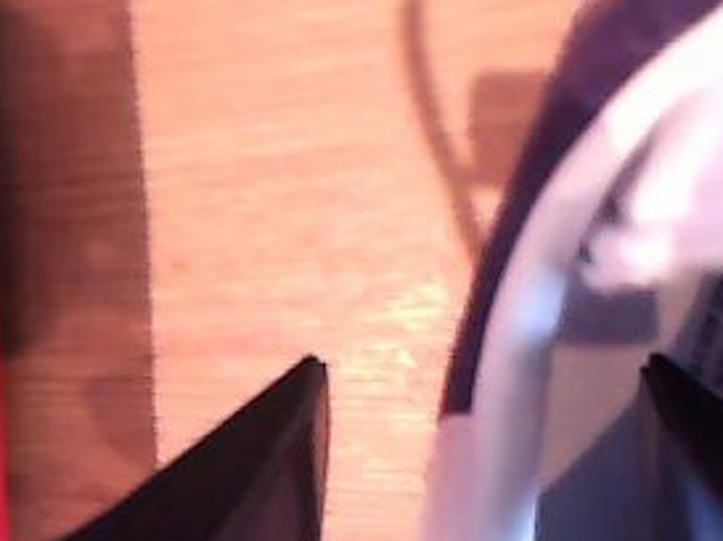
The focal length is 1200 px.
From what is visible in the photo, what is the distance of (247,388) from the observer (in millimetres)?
216

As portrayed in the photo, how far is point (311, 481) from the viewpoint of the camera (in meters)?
0.122

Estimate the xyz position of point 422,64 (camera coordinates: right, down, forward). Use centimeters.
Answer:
(1.0, -3.4, 19.6)

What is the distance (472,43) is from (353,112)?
0.077 ft

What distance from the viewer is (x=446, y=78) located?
0.641ft

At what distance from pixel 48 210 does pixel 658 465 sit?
5.38 inches

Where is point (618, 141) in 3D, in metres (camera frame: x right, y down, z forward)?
(0.023, -0.011, 0.106)

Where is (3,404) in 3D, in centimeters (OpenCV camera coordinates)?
(-6.5, 2.4, 23.2)

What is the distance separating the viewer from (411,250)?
0.664ft

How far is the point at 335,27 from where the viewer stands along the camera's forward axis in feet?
0.655

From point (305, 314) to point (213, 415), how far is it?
0.026 m

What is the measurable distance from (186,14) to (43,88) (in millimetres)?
31

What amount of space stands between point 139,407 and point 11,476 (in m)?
0.030

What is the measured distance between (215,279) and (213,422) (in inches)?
1.01

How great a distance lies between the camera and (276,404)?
0.394ft

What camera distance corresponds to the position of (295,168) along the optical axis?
0.677 ft

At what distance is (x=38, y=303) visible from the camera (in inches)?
8.92

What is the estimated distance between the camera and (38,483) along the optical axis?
233 mm
